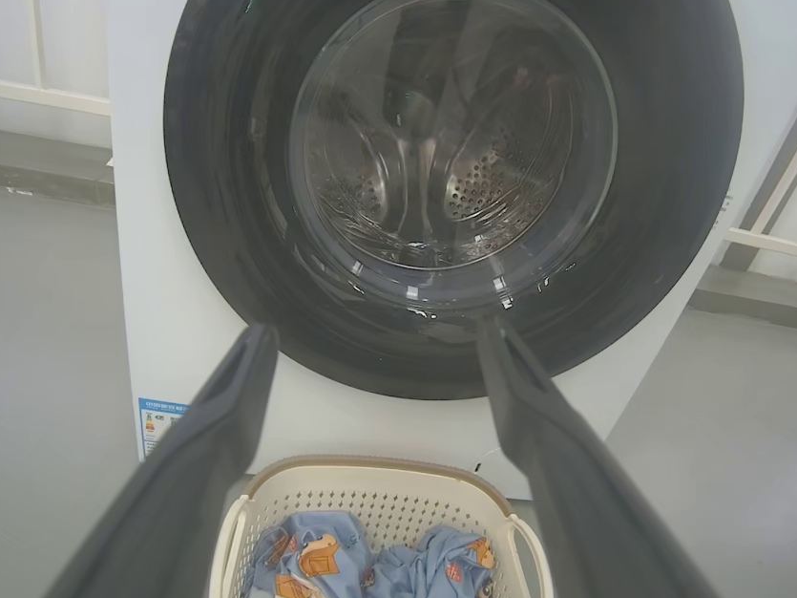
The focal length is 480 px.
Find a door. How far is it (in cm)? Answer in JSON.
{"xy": [678, 153], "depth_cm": 39.1}
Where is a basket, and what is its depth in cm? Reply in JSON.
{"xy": [372, 467], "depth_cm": 52.7}
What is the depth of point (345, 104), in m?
0.418
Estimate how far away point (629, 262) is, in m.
0.439
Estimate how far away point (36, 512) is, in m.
0.522
